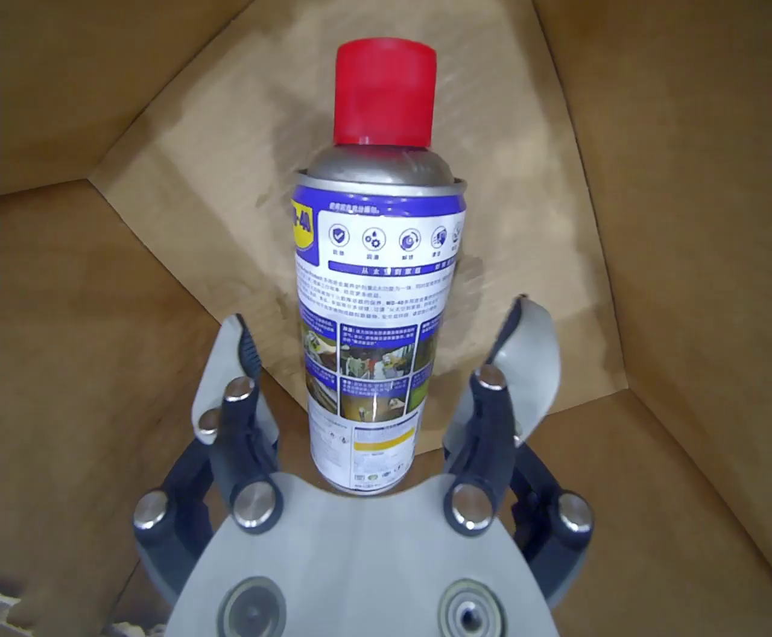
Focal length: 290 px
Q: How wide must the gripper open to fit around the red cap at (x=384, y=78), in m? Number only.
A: 0.029
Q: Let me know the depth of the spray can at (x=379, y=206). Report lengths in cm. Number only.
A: 7.0
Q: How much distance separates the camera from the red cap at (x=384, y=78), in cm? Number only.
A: 7.5
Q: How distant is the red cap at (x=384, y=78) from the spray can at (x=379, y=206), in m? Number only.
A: 0.037
